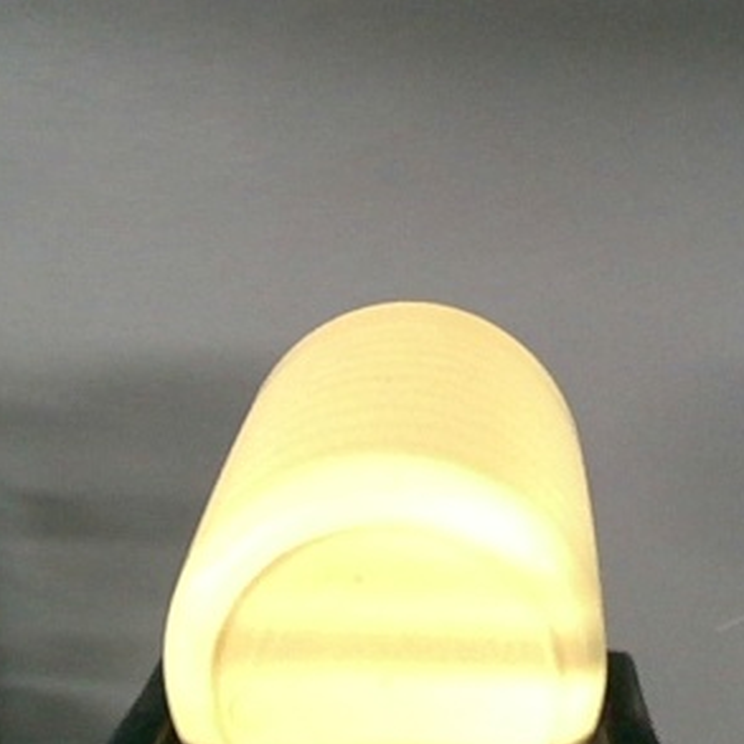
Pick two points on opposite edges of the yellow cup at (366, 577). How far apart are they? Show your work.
Physical size ≈ 6.0 cm
Edge pixels: (204, 513), (603, 672)
Apparent size = sqrt((603 - 204)^2 + (672 - 513)^2) = 430 px
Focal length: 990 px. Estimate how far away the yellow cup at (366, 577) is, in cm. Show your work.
Distance = focal length * physical size / apparent size = 990 * 6.0 / 430 = 13.8 cm
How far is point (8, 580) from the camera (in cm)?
44.2
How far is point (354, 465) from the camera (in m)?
0.131
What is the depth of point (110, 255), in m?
0.413
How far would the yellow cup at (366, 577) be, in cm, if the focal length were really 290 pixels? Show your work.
Distance = focal length * physical size / apparent size = 290 * 6.0 / 430 = 4.0 cm
